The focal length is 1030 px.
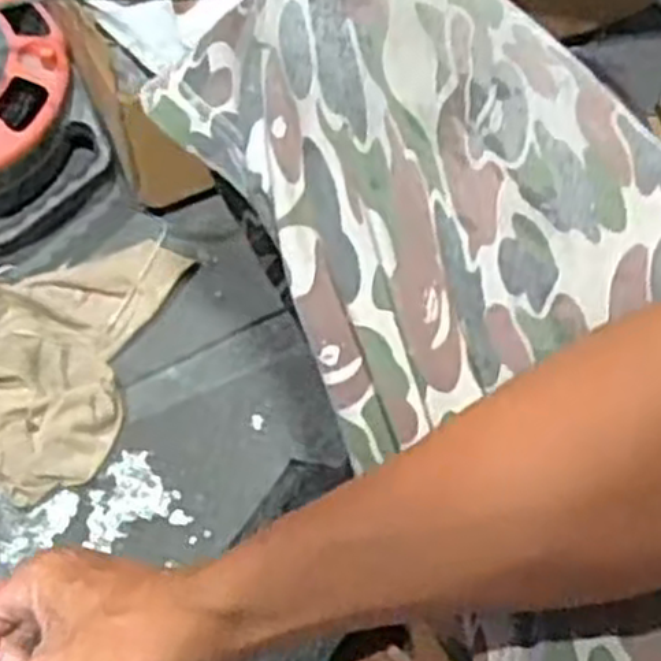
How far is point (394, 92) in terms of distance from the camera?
39.2 cm

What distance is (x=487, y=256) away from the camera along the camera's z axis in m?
0.395

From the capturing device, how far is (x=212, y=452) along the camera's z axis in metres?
0.731

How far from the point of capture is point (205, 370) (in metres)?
0.760

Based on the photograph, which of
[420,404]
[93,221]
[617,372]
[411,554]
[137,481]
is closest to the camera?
[617,372]

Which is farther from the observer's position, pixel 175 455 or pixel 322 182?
pixel 175 455

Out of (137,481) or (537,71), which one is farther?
(137,481)

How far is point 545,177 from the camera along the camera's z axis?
0.391 metres

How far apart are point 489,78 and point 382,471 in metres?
0.152

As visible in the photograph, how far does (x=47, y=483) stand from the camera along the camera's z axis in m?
0.702

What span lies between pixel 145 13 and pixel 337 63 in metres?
0.344

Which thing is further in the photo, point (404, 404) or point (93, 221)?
point (93, 221)

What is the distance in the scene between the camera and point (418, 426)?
0.420 meters

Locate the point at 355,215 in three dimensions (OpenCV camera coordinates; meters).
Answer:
(0.009, -0.045, 0.403)

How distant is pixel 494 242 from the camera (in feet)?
1.294

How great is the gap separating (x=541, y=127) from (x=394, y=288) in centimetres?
8.0

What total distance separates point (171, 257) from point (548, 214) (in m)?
0.450

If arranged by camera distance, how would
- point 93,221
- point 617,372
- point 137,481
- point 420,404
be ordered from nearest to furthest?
point 617,372
point 420,404
point 137,481
point 93,221

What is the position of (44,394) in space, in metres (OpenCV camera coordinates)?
(-0.204, 0.046, 0.722)

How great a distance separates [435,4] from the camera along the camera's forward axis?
0.398m

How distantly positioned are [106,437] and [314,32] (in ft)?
1.341

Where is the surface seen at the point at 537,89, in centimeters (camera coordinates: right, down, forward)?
(7.7, -9.0, 39.6)
